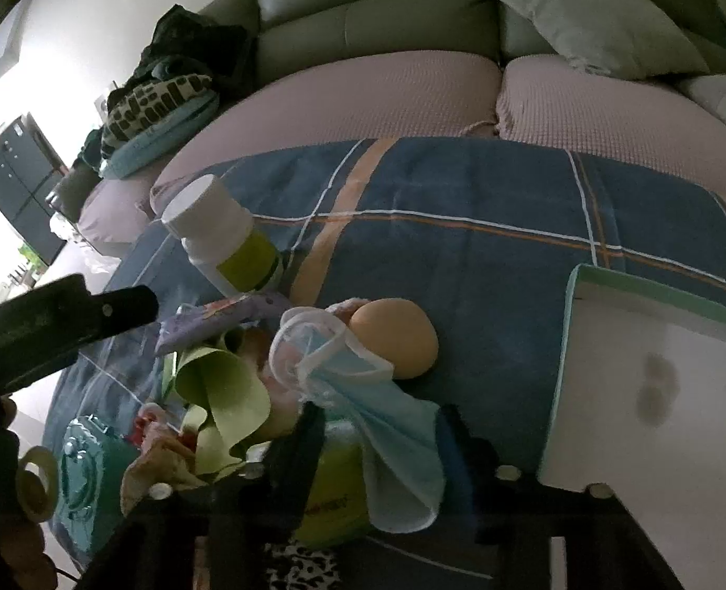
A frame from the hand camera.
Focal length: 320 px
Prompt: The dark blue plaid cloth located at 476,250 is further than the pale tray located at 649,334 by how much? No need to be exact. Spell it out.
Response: Seventy-two millimetres

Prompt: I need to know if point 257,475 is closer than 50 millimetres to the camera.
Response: No

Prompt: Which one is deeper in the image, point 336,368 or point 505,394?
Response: Point 505,394

